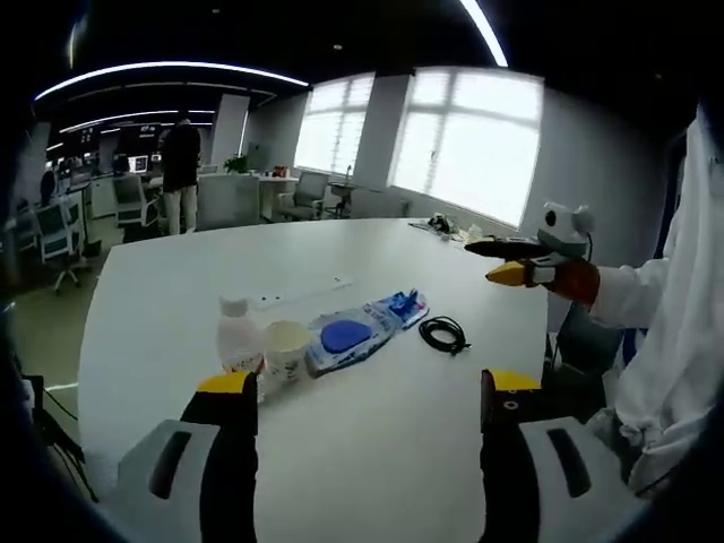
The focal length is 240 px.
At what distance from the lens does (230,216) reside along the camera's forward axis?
4.483ft

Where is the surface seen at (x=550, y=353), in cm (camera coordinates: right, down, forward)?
(80.6, 37.3, 78.7)

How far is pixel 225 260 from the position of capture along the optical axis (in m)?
0.635

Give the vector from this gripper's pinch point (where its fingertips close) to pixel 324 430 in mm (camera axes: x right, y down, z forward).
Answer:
(-59, 167, 142)

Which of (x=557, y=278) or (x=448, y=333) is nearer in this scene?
(x=557, y=278)

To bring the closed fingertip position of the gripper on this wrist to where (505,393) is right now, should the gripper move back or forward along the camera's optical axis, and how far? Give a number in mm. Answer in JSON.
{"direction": "back", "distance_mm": 45}

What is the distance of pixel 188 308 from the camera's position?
15.90 inches

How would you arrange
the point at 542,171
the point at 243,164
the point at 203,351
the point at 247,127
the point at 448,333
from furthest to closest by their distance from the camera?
1. the point at 247,127
2. the point at 243,164
3. the point at 542,171
4. the point at 448,333
5. the point at 203,351

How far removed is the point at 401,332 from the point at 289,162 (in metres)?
4.870

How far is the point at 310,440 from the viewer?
0.246 meters

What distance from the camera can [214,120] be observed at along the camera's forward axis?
12.684 feet

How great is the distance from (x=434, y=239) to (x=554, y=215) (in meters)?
1.181

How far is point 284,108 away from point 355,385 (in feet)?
19.093

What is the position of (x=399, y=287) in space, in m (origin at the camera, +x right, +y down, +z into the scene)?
(0.093, 0.055, 0.719)

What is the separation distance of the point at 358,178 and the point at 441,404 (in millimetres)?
3319

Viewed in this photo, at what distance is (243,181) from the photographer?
1.381 metres

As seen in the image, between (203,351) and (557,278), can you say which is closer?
(557,278)

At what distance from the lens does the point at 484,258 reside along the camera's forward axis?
1.300m

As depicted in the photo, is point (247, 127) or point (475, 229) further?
point (247, 127)

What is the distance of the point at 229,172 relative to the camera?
2878 millimetres

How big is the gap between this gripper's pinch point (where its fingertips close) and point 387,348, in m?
0.349

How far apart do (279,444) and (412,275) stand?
0.684 meters

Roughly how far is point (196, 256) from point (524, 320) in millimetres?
1092

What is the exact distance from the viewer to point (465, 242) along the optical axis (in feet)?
5.113

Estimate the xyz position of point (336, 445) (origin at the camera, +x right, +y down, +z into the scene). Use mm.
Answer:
(-43, 229, 248)

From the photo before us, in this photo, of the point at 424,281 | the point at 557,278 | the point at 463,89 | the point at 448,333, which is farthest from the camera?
the point at 463,89

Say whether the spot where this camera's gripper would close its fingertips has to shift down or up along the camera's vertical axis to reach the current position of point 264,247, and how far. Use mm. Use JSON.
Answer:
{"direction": "up", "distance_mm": 130}
